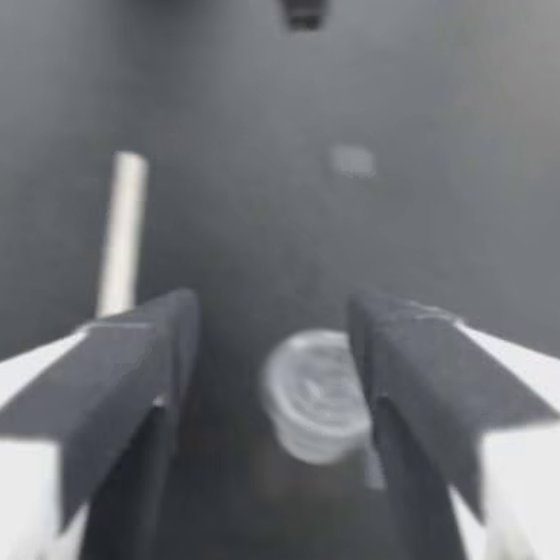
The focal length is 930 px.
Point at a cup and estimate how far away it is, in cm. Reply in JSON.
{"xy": [320, 394], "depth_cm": 31.5}
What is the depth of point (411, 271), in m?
0.396
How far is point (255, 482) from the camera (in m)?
0.323
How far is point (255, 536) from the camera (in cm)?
31.0
